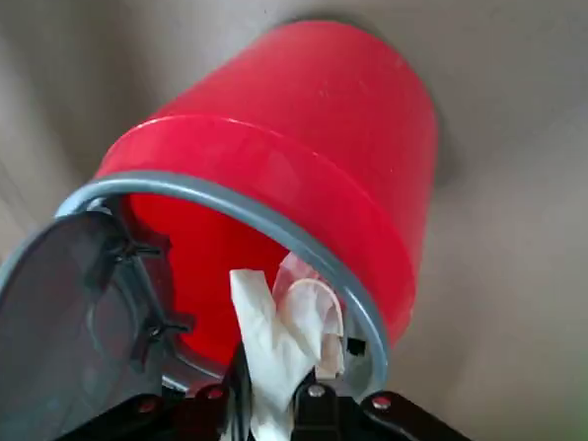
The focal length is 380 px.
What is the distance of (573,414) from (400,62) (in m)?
0.479

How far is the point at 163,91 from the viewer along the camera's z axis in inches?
14.46

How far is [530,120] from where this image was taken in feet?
0.904

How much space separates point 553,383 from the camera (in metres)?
0.434

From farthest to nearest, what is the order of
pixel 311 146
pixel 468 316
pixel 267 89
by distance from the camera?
pixel 468 316 > pixel 267 89 > pixel 311 146

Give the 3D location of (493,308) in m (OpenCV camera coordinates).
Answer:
(0.209, 0.092, 0.395)

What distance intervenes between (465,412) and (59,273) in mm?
568

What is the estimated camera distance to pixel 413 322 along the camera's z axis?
0.450 metres

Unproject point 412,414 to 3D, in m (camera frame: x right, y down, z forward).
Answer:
(0.031, 0.050, 0.098)

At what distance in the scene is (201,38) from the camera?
12.66 inches

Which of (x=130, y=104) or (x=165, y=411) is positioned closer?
(x=165, y=411)

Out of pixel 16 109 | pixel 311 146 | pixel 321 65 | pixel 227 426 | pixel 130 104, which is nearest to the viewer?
pixel 227 426

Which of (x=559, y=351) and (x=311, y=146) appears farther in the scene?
(x=559, y=351)

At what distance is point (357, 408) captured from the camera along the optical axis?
0.108 m

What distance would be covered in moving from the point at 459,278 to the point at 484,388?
0.650 feet

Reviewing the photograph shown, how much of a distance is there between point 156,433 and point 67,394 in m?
0.078

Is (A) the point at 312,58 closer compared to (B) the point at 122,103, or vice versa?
(A) the point at 312,58

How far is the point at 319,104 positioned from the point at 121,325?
14.6 cm

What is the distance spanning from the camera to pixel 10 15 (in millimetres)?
372

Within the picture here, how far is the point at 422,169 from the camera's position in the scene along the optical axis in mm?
222

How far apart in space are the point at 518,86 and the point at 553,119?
0.037 metres

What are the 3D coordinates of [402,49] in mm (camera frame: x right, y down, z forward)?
(78, -124, 276)

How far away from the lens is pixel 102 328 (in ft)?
0.574
